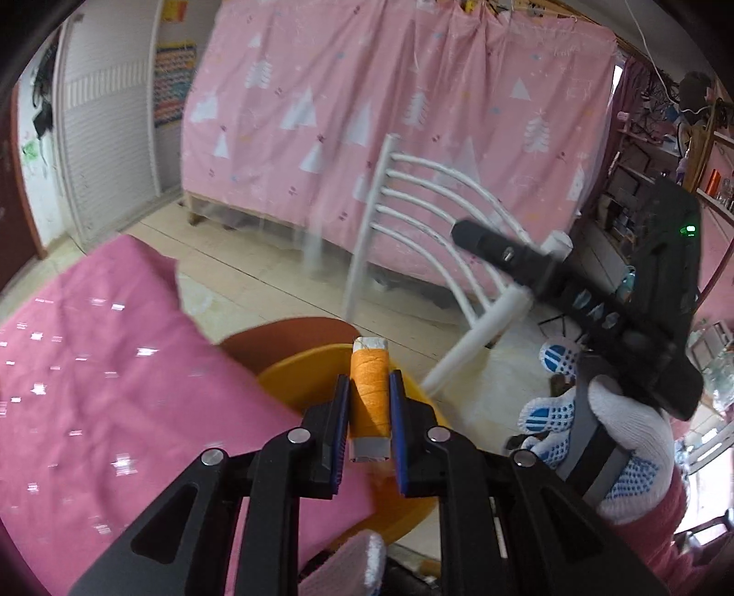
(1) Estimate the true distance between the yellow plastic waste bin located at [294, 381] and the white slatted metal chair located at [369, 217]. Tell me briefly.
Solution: 34.3 cm or so.
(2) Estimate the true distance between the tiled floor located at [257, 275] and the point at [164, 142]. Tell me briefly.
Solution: 149.9 cm or so.
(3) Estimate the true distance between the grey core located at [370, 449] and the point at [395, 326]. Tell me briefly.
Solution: 120.3 cm or so.
